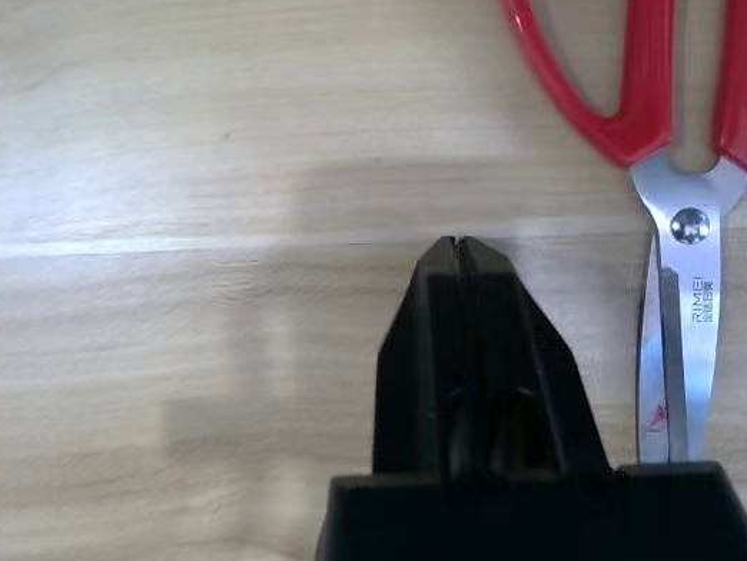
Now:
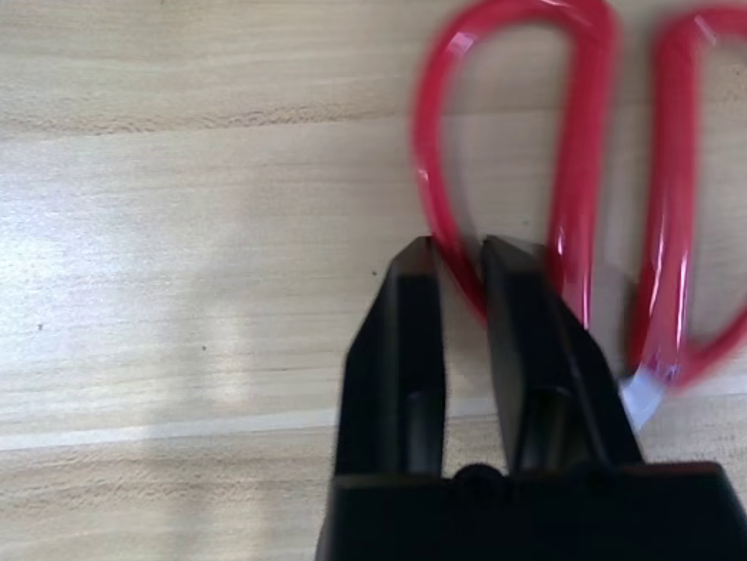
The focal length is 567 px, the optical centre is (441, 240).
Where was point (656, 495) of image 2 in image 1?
on the gripper
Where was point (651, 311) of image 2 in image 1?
moved
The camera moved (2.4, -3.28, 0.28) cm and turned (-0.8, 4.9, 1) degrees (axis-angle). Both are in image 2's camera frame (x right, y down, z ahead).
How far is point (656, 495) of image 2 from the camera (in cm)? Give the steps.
Same point in image 1: it moves with the camera, so can't triangulate
Estimated depth ≈ 6.6 cm
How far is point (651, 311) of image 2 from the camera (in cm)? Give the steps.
Same point in image 1: it moved, so can't triangulate
Estimated depth ≈ 14.3 cm
